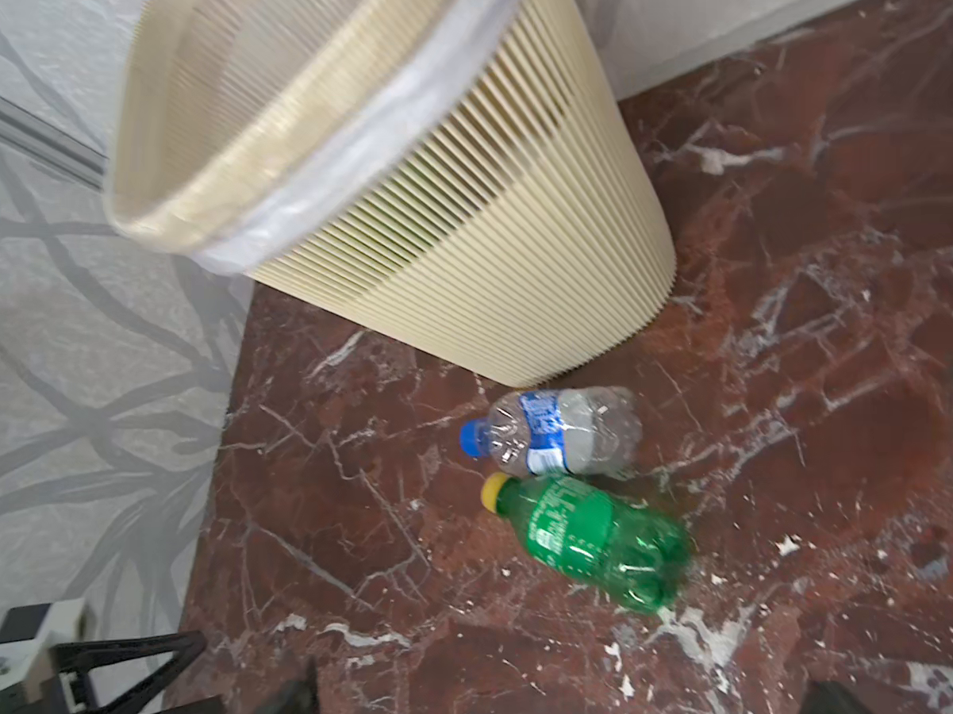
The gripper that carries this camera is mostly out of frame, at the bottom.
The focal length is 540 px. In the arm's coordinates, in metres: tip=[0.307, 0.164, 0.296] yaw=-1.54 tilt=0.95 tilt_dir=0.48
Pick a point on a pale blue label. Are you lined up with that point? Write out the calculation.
Pale blue label: at (537, 402)
Spot straight below the gripper: (795, 637)
Gap right in the picture: about -0.151 m
Gap up in the picture: about 0.156 m
Picture right, in the arm's axes = (cos(yaw), sin(yaw)) = (cos(-1.54), sin(-1.54)) = (0.031, -1.000)
Picture up, in the arm's axes = (-sin(yaw), cos(yaw)) = (1.000, 0.031)
Move = gap right * picture right + gap up * picture up = -0.151 * (0.031, -1.000) + 0.156 * (1.000, 0.031) = (0.151, 0.156) m
Goal = tip + move = (0.307, 0.164) + (0.151, 0.156) = (0.458, 0.320) m
Length of the move = sqrt(0.151^2 + 0.156^2) = 0.217 m
Lined up (within 0.02 m)? 0.217 >= 0.02, so no
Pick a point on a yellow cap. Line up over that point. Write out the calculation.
Yellow cap: at (495, 481)
Spot straight below the gripper: (795, 637)
Gap right in the picture: about -0.194 m
Gap up in the picture: about 0.104 m
Picture right, in the arm's axes = (cos(yaw), sin(yaw)) = (cos(-1.54), sin(-1.54)) = (0.031, -1.000)
Picture up, in the arm's axes = (-sin(yaw), cos(yaw)) = (1.000, 0.031)
Move = gap right * picture right + gap up * picture up = -0.194 * (0.031, -1.000) + 0.104 * (1.000, 0.031) = (0.098, 0.197) m
Goal = tip + move = (0.307, 0.164) + (0.098, 0.197) = (0.405, 0.361) m
Length of the move = sqrt(0.098^2 + 0.197^2) = 0.220 m
Already lined up (within 0.02 m)? 0.220 >= 0.02, so no
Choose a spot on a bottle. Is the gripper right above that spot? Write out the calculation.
Bottle: at (611, 544)
Spot straight below the gripper: (795, 637)
Gap right in the picture: about -0.092 m
Gap up in the picture: about 0.052 m
Picture right, in the arm's axes = (cos(yaw), sin(yaw)) = (cos(-1.54), sin(-1.54)) = (0.031, -1.000)
Picture up, in the arm's axes = (-sin(yaw), cos(yaw)) = (1.000, 0.031)
Move = gap right * picture right + gap up * picture up = -0.092 * (0.031, -1.000) + 0.052 * (1.000, 0.031) = (0.049, 0.094) m
Goal = tip + move = (0.307, 0.164) + (0.049, 0.094) = (0.356, 0.258) m
Length of the move = sqrt(0.049^2 + 0.094^2) = 0.106 m
Lined up (within 0.02 m)? 0.106 >= 0.02, so no
